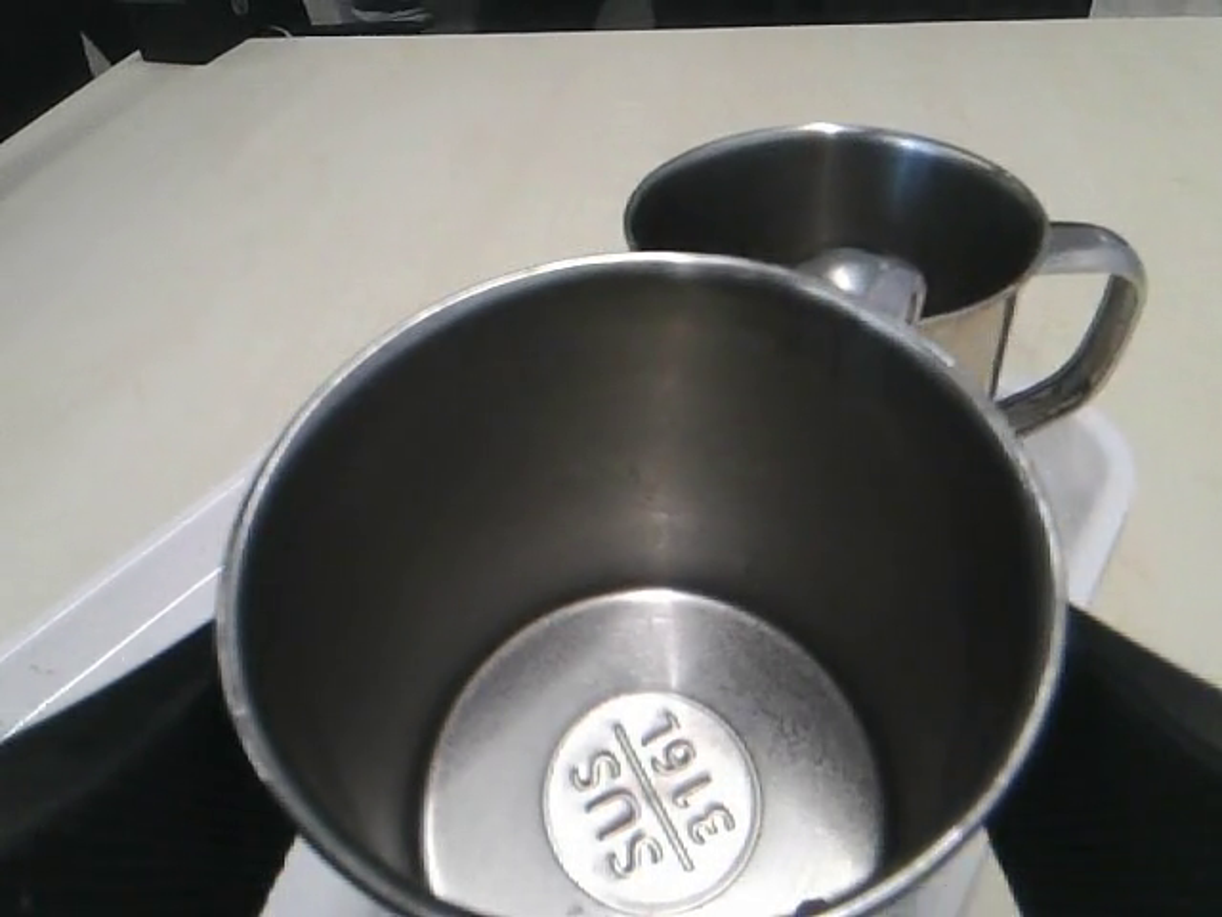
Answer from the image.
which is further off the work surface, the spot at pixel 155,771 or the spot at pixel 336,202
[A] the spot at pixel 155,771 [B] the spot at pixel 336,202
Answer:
A
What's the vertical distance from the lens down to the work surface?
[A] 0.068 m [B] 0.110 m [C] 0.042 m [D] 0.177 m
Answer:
D
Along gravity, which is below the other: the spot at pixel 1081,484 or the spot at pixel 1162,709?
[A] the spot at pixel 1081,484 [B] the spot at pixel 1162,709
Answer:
A
